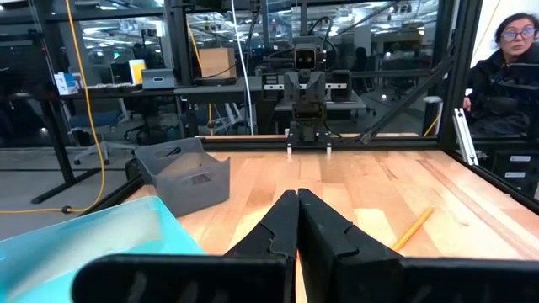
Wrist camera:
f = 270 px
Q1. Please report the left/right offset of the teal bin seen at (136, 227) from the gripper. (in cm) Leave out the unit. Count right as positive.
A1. -20.7

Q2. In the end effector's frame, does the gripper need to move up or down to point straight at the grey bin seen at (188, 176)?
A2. down

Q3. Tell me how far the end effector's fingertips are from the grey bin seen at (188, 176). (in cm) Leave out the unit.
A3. 37.0

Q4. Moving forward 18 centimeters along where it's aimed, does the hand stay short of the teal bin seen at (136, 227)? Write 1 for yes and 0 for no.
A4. 1

